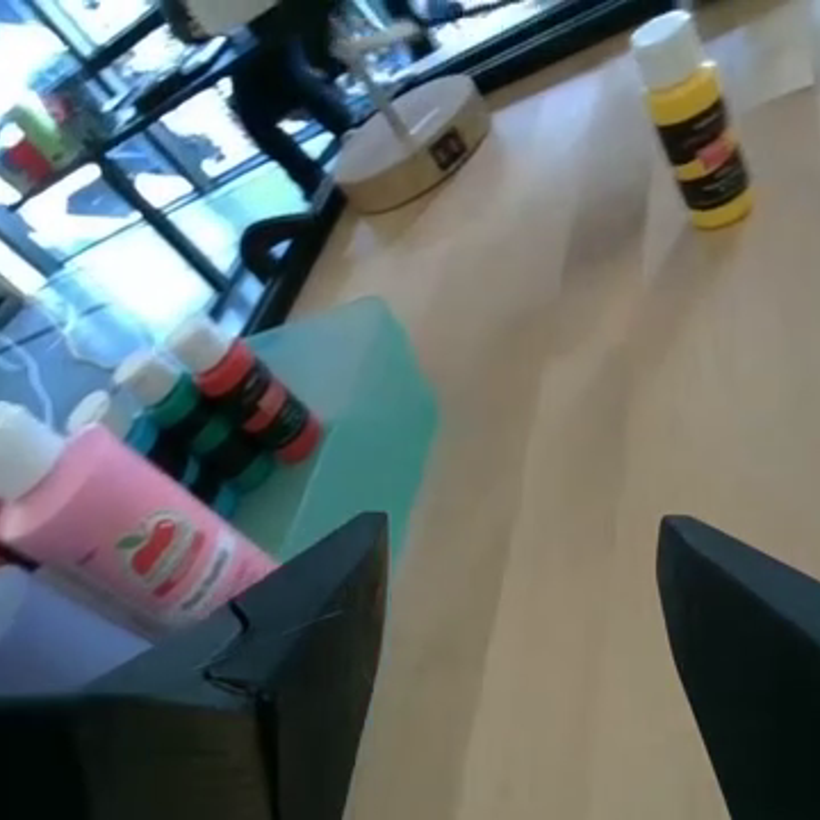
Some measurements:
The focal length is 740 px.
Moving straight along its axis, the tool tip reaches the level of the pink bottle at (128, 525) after 13 centimetres.
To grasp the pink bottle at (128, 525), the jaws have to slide left.
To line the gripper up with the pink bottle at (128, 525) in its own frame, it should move 12 centimetres to the left and 7 centimetres down.
